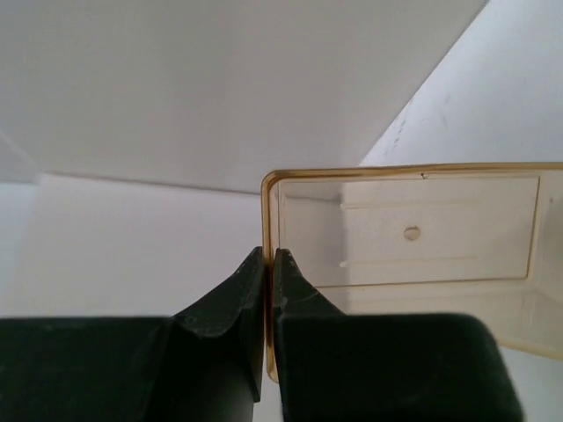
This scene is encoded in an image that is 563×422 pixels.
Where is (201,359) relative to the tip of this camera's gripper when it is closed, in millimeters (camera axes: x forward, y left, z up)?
(-106, 5, -2)

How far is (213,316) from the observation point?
0.075 m

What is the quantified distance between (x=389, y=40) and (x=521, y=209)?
22.7 cm

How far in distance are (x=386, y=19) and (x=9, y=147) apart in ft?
1.836

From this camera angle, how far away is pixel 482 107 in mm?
274

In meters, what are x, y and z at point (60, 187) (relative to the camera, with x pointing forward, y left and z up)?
(0.634, 0.416, 0.052)

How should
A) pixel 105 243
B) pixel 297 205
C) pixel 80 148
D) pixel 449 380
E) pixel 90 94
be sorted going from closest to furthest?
pixel 449 380 < pixel 297 205 < pixel 90 94 < pixel 80 148 < pixel 105 243

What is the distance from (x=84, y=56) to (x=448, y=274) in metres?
0.402

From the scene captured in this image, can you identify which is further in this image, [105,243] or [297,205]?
[105,243]

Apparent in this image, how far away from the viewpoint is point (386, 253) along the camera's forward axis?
20.7cm

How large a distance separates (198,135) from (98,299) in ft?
1.081

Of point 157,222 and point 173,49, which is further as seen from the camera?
point 157,222

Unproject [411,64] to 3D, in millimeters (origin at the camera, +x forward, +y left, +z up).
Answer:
(374, -139, 166)

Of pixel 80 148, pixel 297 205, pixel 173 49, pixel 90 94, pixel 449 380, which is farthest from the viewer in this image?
pixel 80 148

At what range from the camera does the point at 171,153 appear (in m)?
0.549

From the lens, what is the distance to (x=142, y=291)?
59.7 cm

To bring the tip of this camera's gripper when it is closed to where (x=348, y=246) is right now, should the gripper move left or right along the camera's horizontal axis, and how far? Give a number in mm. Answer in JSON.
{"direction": "right", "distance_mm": 44}

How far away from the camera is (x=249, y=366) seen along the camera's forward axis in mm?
66

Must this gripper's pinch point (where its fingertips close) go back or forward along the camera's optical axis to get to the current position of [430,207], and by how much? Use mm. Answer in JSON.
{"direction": "forward", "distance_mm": 51}

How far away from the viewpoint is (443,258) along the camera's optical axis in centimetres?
21.1

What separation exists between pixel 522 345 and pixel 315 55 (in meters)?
0.313

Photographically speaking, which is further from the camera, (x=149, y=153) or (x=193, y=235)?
(x=193, y=235)

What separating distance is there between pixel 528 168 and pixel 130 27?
351 mm

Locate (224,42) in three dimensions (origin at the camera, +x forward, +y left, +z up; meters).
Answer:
(0.345, 0.060, 0.175)

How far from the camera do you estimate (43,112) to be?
446mm

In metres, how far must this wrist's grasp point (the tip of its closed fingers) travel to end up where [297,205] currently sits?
0.050

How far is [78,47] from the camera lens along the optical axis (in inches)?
13.70
